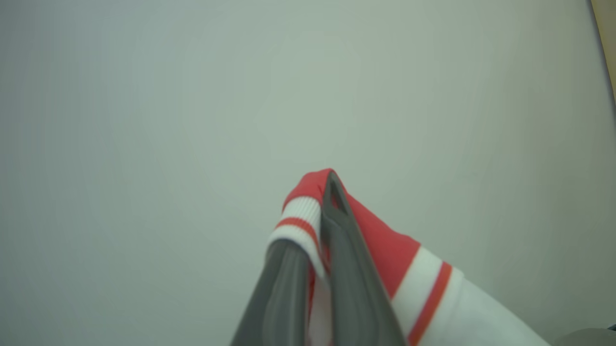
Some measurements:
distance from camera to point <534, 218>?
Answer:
74.0 centimetres, roughly.
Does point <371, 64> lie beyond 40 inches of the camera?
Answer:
no
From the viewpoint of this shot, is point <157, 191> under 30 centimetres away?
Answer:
no
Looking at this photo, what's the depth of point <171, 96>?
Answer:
The camera is 65.0 centimetres from point <171, 96>.
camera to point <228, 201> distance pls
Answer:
Estimated at 66.9 centimetres.
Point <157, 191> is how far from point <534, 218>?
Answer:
They're about 116.5 centimetres apart.
